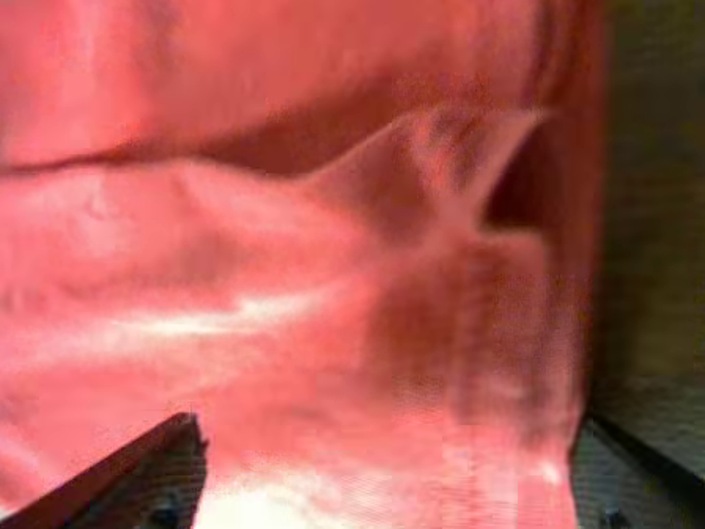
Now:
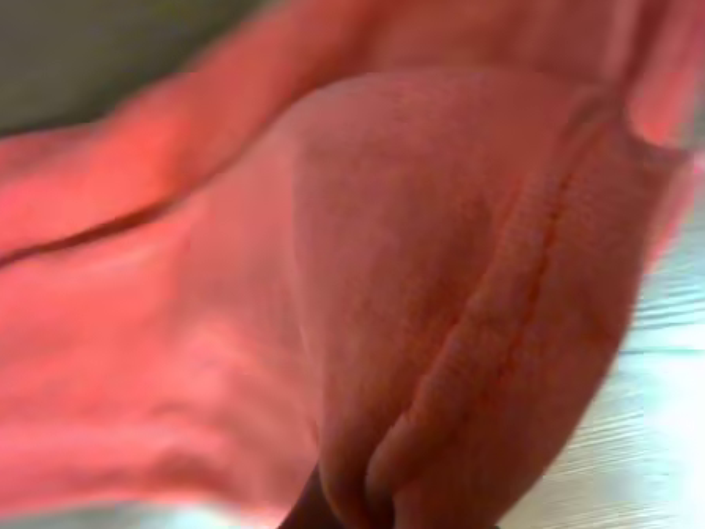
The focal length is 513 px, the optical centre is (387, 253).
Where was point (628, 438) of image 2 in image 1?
out of view
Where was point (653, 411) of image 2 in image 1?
out of view
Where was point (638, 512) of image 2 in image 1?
out of view
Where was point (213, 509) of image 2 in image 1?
out of view
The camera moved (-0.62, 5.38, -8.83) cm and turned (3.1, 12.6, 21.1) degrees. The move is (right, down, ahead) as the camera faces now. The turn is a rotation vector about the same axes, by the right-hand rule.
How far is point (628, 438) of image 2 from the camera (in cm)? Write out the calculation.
Same point in image 1: out of view, so can't triangulate
Depth: about 21.4 cm
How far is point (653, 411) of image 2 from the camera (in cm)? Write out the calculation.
Same point in image 1: out of view, so can't triangulate
Depth: about 20.9 cm
